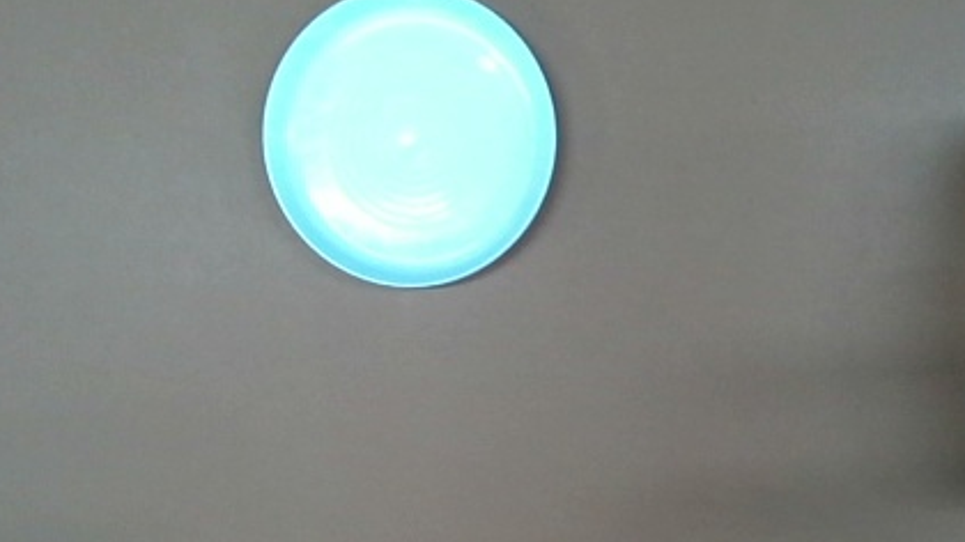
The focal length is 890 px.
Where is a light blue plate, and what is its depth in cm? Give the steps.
Position in the image: (410, 118)
Edge pixels: (263, 135), (554, 135)
Apparent size = 554 - 263 = 291 px
Physical size: about 18.5 cm
Distance from the camera = focal length * physical size / apparent size = 890 * 18.5 / 291 = 56.6 cm
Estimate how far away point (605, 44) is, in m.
0.563
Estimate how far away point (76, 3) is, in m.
0.569
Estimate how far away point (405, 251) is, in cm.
57.9
